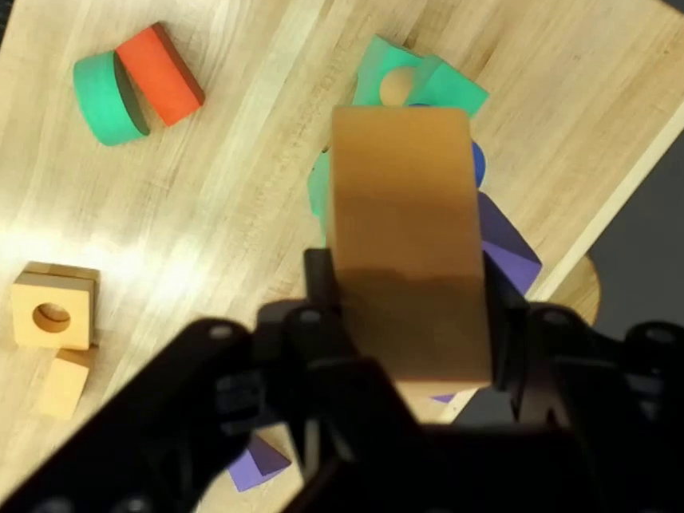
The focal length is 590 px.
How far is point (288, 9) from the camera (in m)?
0.50
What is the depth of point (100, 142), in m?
0.52
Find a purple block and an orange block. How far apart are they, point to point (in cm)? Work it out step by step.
Purple block: at (259, 463), depth ≈ 70.0 cm
Orange block: at (153, 63), depth ≈ 48.0 cm
Gap across the image ≈ 42.5 cm
Depth gap = 70.0 - 48.0 = 22.0 cm
Total distance = √(gap across the image² + depth gap²) = √(42.5² + 22.0²) = 47.9 cm
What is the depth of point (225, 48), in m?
0.51
